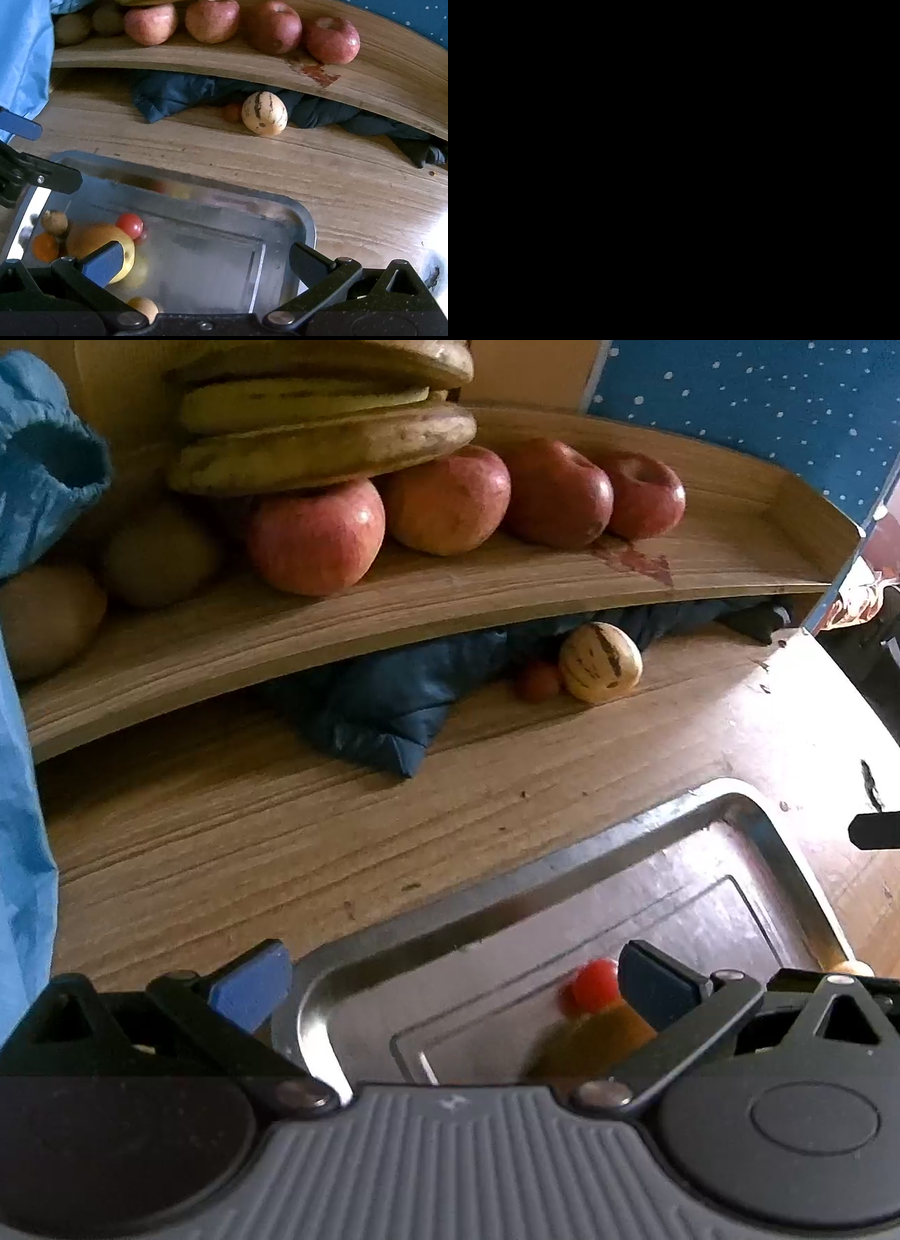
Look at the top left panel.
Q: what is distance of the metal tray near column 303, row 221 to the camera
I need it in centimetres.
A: 22.5
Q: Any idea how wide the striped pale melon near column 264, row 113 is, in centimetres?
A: 5.3
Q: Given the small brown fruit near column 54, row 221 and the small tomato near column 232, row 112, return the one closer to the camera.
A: small brown fruit
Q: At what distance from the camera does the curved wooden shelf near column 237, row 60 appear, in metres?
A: 0.263
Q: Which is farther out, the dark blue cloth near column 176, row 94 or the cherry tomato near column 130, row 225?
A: dark blue cloth
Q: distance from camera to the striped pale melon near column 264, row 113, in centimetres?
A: 25.5
